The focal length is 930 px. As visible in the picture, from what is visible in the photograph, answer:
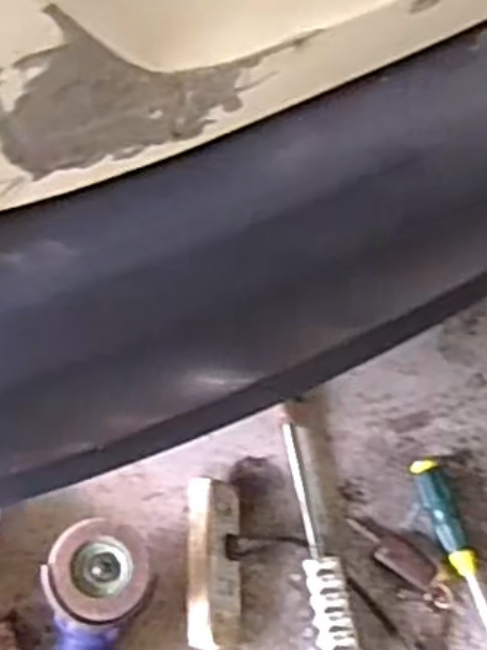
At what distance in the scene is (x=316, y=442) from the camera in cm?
103.4

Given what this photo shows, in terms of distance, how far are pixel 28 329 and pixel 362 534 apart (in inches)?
25.34

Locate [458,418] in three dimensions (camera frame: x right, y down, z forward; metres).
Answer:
(0.239, 0.108, 1.067)

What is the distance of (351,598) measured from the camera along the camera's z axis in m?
0.957

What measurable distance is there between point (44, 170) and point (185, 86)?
0.231 feet

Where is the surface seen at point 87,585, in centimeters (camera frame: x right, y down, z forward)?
(-14.9, 25.0, 86.1)

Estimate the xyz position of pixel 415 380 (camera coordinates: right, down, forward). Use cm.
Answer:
(19.5, 6.6, 109.1)

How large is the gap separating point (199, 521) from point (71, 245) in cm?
57.5

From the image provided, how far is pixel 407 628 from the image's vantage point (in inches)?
37.67

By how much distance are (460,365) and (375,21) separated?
72.0cm

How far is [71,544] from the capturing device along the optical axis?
2.851ft

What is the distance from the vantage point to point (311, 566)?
37.21 inches

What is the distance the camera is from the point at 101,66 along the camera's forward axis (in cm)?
36.6

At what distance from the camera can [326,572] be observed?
0.944 metres

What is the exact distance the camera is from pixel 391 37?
0.448 m

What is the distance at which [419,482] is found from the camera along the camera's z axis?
1009 millimetres
